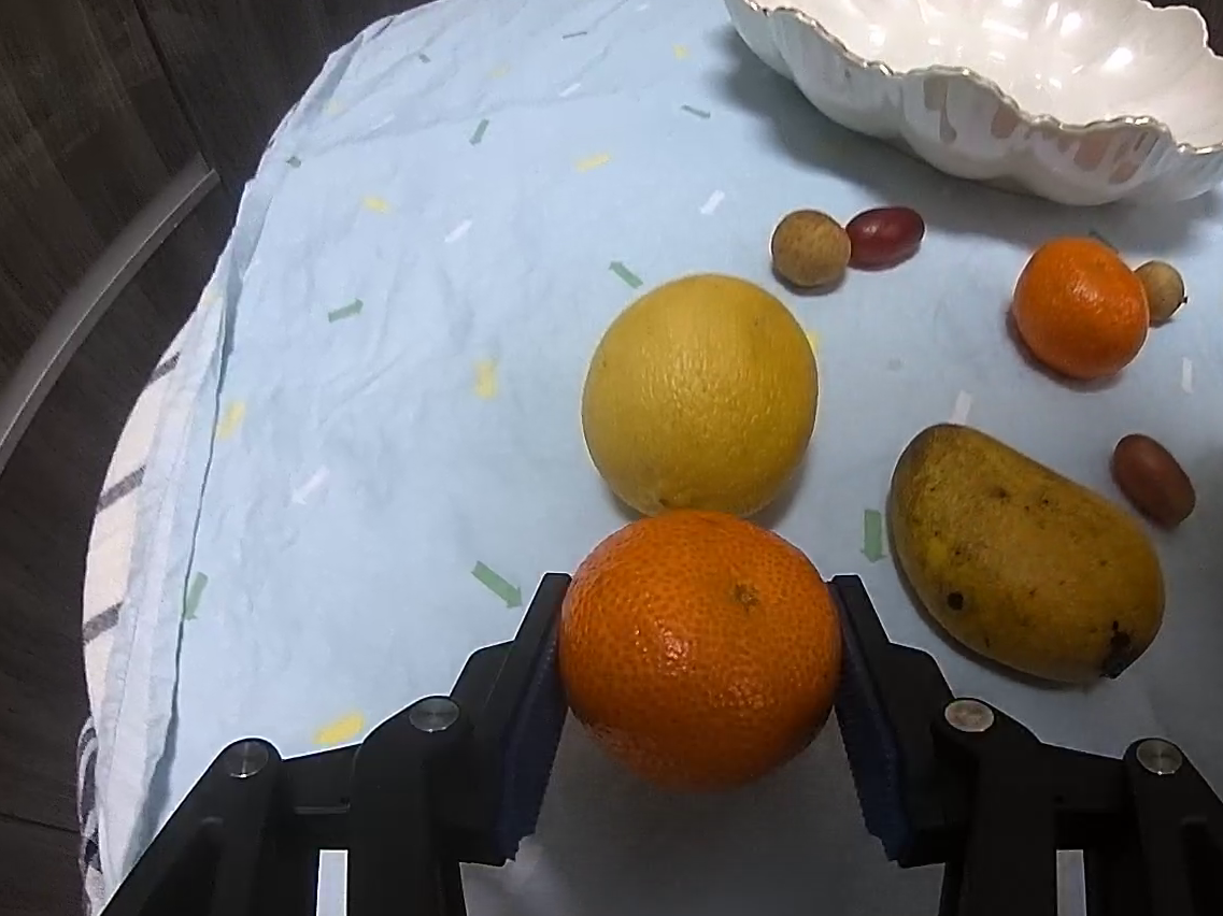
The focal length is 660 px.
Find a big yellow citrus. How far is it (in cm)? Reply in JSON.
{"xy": [698, 392], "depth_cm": 12.9}
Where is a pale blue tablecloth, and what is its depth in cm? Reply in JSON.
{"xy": [408, 294], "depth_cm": 21.2}
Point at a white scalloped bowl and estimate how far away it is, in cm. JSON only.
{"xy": [986, 48], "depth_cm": 31.5}
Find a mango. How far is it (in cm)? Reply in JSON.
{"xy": [1025, 553], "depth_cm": 12.4}
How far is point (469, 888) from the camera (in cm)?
11.4
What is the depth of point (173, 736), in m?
0.124
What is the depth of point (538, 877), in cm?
11.6
